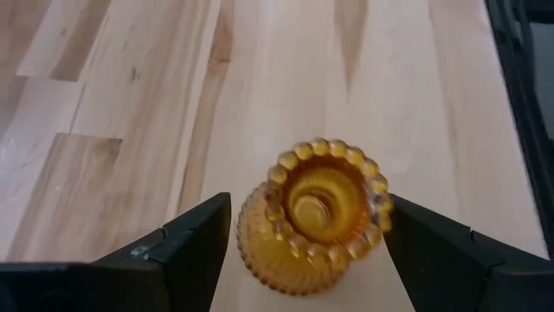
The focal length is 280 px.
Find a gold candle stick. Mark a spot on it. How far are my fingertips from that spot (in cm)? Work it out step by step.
Where the fingertips would meet: at (305, 207), depth: about 11.0 cm
Gold candle stick: at (331, 172), depth: about 9.5 cm
Forward = object depth - fingertip depth = 9.5 - 11.0 = -1.5 cm
Right of the fingertips: about 0.8 cm
Down from the fingertips: about -1.4 cm
Distance = sqrt(forward^2 + right^2 + down^2) = sqrt((-1.5)^2 + 0.8^2 + (-1.4)^2) = 2.2 cm
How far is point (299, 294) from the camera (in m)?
0.159
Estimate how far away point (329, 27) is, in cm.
23.3
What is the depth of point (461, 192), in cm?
19.1
